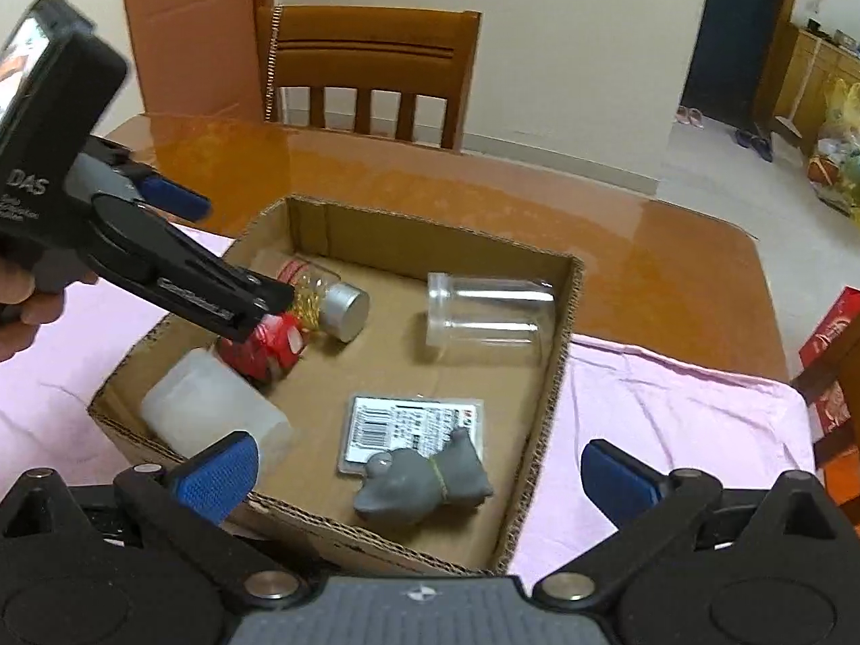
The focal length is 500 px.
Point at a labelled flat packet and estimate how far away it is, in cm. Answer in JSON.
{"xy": [410, 424], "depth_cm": 30.8}
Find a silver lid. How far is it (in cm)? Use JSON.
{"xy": [330, 299], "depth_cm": 34.6}
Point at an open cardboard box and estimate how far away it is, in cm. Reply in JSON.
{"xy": [563, 347], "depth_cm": 29.7}
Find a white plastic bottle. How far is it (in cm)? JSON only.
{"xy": [211, 407], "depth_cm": 28.1}
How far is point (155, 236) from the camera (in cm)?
17.9
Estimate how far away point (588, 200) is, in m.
0.55
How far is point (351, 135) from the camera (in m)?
0.63
